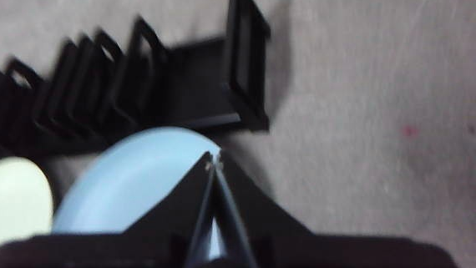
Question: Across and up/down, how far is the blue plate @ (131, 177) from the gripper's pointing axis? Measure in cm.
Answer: 7.7 to the left, then 13.1 down

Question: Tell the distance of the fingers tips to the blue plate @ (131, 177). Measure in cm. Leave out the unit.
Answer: 23.5

